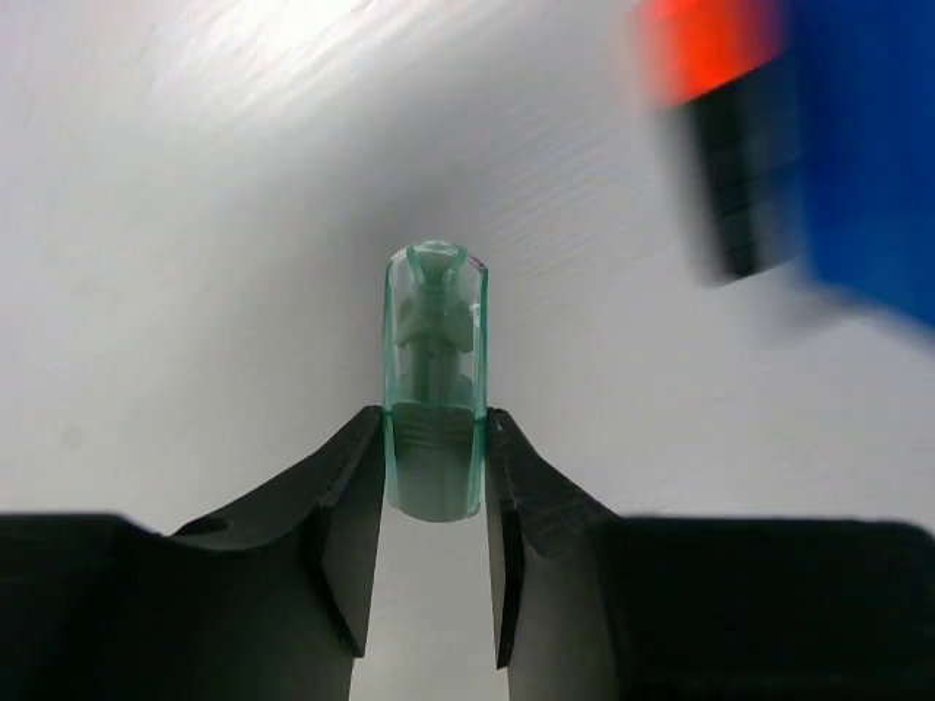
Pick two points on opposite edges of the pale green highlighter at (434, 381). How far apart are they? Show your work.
Actual size ~ 2.5 cm
Opposite edges: (384, 381), (485, 381)
Apparent size = 485 - 384 = 101 px
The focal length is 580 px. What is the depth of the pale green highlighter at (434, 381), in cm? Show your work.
Depth = focal length * actual size / apparent size = 580 * 2.5 / 101 = 14.4 cm
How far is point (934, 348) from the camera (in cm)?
24.9
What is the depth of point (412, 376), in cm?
13.7
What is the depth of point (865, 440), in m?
0.270
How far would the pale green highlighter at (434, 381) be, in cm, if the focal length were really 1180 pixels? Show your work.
Depth = focal length * actual size / apparent size = 1180 * 2.5 / 101 = 29.2 cm
